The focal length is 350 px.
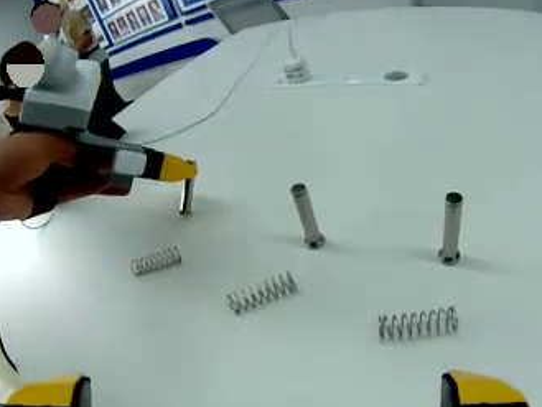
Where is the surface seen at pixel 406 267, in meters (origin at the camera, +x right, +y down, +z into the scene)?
(0.099, 0.046, 0.238)

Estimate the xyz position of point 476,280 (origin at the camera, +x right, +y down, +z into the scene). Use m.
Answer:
(0.144, 0.053, 0.207)

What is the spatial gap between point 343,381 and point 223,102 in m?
0.527

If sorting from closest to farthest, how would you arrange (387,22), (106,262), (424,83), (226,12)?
(106,262) < (424,83) < (387,22) < (226,12)

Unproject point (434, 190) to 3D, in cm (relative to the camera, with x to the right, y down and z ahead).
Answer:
(14.6, -1.3, 28.7)

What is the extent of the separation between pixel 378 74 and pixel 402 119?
0.163 meters

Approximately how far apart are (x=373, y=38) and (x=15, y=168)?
70.7 cm

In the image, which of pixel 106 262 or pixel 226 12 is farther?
pixel 226 12

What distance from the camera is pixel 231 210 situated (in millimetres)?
356

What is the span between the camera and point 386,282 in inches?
9.21

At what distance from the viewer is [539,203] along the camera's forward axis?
233mm

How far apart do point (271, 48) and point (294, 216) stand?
658 millimetres

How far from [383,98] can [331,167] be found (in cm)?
16.5

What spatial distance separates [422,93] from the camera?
1.412ft

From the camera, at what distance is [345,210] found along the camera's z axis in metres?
0.304

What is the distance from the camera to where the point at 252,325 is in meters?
0.242

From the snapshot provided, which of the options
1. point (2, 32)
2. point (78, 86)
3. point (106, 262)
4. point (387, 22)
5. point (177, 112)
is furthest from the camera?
point (2, 32)

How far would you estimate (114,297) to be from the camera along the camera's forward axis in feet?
1.012

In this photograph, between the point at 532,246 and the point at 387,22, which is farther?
the point at 387,22

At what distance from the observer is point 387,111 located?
1.362ft

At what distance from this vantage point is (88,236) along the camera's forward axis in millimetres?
414

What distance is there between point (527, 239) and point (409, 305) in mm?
113

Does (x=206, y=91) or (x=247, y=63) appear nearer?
(x=206, y=91)
